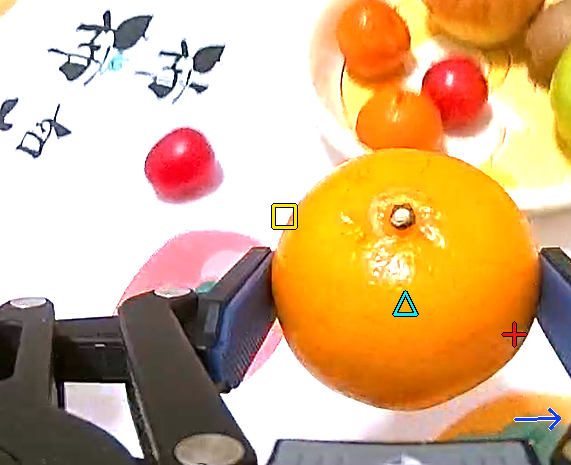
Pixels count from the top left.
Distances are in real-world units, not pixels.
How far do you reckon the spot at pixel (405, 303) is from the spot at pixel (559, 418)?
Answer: 5.6 inches
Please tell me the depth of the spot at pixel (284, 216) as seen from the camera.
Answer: 11.7 inches
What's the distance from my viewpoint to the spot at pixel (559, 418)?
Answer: 8.7 inches
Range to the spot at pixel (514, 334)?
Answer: 4.7 inches
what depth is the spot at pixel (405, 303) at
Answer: 4.5 inches
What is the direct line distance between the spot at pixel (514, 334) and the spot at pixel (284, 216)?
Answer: 7.3 inches
